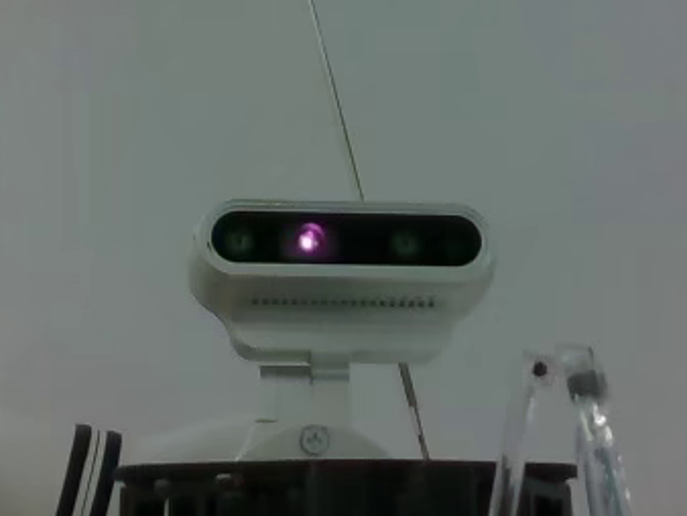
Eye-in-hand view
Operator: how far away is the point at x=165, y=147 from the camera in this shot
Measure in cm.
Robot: 78.1 centimeters
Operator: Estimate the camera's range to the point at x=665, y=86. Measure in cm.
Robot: 78.5 centimeters
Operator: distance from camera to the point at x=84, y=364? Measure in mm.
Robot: 792 millimeters
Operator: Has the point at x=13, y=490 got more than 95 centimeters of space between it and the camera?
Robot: no
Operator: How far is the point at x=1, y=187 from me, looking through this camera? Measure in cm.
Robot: 78.0 centimeters
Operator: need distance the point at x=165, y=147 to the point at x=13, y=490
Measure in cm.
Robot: 37.3 centimeters
